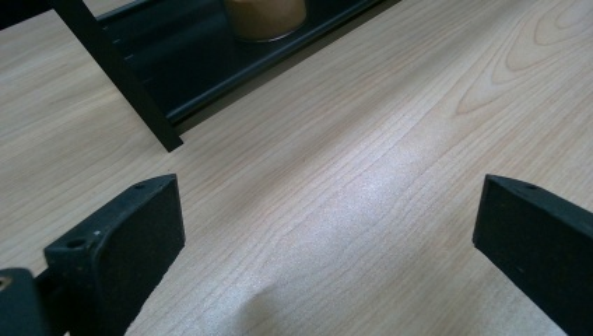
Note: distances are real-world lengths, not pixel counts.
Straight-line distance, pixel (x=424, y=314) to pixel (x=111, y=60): 156 mm.
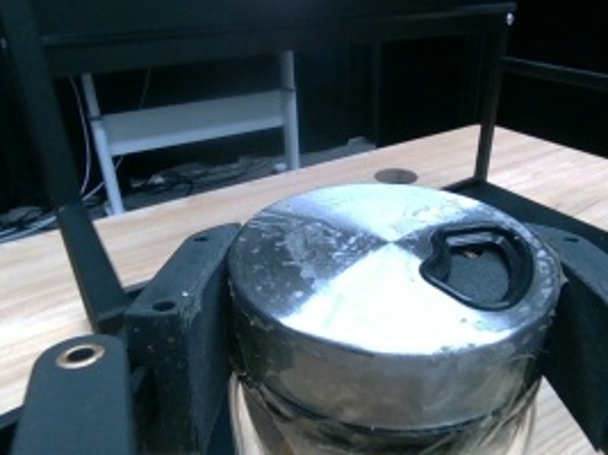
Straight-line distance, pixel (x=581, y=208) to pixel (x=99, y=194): 1780 mm.
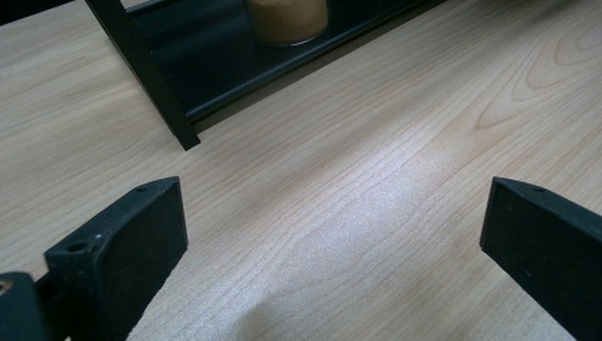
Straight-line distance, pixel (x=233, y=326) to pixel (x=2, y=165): 226 mm.
